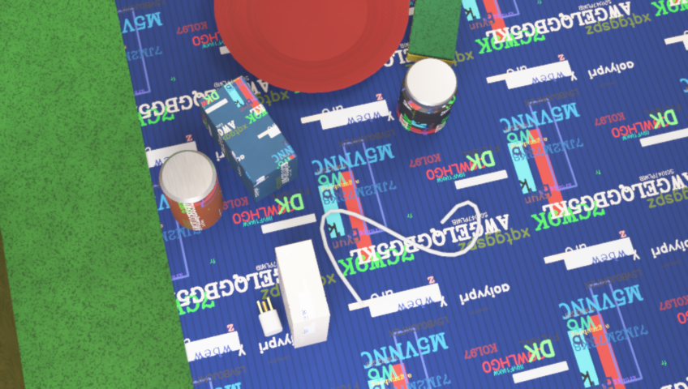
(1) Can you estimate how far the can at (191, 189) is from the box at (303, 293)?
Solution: roughly 0.6 ft
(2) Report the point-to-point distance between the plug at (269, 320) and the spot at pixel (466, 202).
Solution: roughly 1.0 ft
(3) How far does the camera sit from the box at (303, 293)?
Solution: roughly 3.5 ft
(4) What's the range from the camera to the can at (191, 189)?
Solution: roughly 3.8 ft
